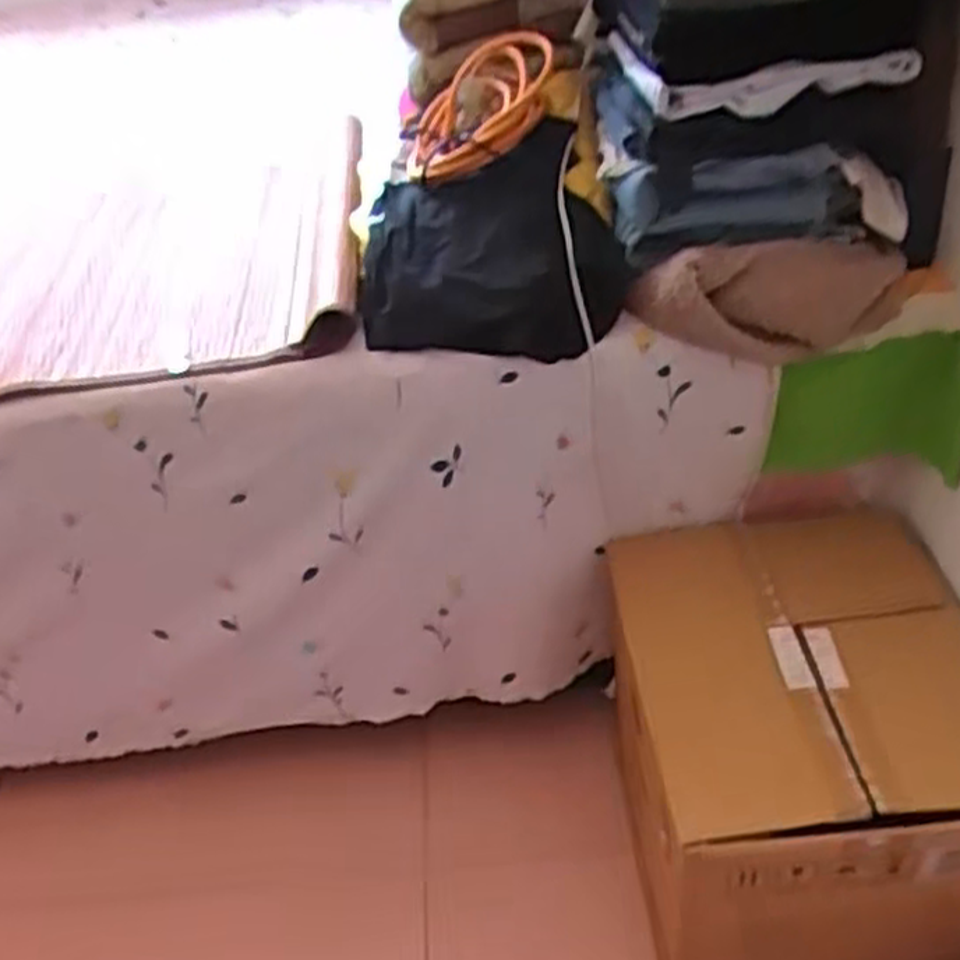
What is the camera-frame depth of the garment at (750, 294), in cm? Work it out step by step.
Opposite edges: (628, 311), (905, 296)
Real size across the line of sight ≈ 27.2 cm
Size in pixels = √((905 - 628)² + (311 - 296)²) = 277 px
Focal length ≈ 1020 px
Depth = focal length × real size / size in pixels = 1020 × 27.2 / 277 = 100.2 cm
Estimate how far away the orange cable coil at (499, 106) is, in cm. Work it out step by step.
Opposite edges: (545, 37), (429, 181)
Real size across the line of sight ≈ 20.4 cm
Size in pixels = √((545 - 429)² + (181 - 37)²) = 185 px
Depth = focal length × real size / size in pixels = 1020 × 20.4 / 185 = 112.5 cm
